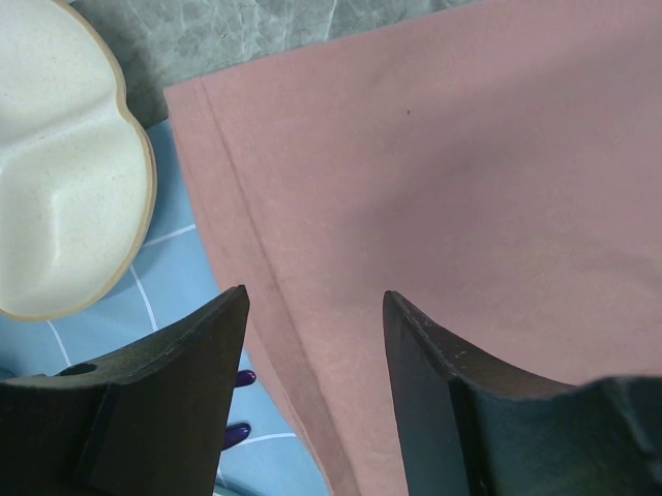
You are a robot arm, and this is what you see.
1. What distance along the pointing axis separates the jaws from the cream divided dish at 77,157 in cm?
about 12.7 cm
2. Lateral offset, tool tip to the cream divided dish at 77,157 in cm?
15.9 cm left
